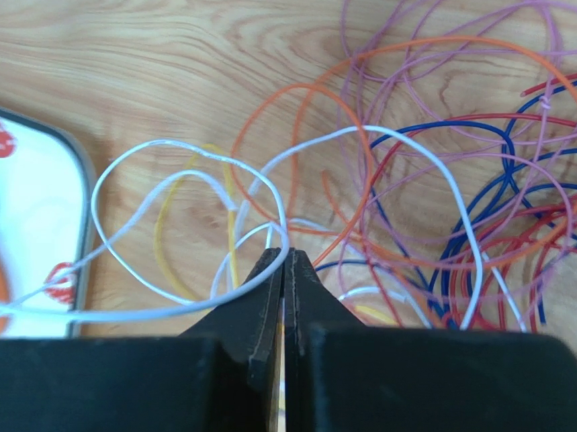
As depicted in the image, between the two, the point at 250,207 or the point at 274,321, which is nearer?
the point at 274,321

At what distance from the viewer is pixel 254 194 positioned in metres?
0.234

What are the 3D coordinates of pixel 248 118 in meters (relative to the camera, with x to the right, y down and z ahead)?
(-0.021, -0.052, 0.231)

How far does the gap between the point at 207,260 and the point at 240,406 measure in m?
0.205

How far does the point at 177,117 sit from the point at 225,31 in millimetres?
56

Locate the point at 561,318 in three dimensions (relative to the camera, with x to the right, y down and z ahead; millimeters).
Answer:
(112, 42, 178)

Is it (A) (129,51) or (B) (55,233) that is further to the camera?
(B) (55,233)

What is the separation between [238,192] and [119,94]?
105mm

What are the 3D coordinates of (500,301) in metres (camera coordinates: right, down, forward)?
(0.091, 0.037, 0.186)

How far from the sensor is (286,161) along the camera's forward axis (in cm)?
22.4

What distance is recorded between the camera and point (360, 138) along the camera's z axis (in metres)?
0.206

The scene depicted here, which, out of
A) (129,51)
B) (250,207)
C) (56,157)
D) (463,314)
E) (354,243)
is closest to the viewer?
(463,314)

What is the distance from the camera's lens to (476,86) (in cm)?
18.3

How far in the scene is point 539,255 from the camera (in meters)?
0.180

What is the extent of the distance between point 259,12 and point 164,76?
69 millimetres

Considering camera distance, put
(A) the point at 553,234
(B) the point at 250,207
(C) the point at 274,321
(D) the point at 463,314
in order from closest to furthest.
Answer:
(C) the point at 274,321, (A) the point at 553,234, (D) the point at 463,314, (B) the point at 250,207

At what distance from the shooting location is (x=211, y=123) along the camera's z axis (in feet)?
0.793

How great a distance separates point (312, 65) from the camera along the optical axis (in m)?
0.213

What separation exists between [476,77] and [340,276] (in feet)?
0.360

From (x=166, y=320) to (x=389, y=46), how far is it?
20.3 cm

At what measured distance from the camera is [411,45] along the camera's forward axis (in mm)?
193

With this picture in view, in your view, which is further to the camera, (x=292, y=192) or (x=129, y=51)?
(x=129, y=51)

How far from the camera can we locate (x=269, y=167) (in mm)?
228
